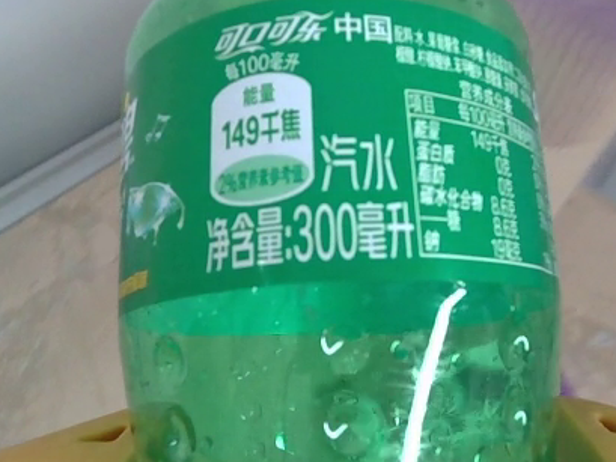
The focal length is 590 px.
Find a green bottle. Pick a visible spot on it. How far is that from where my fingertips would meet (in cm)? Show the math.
Where the fingertips would meet: pixel (359, 425), depth ≈ 9.4 cm
Green bottle: pixel (338, 289), depth ≈ 5.4 cm
Forward = object depth - fingertip depth = 5.4 - 9.4 = -4.0 cm
Right of the fingertips ≈ -0.2 cm
Down from the fingertips ≈ -2.7 cm
Total distance = √(forward² + right² + down²) = √((-4.0)² + (-0.2)² + (-2.7)²) = 4.8 cm
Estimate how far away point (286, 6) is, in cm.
6.2
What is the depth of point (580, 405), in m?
0.086
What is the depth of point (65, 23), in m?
0.507
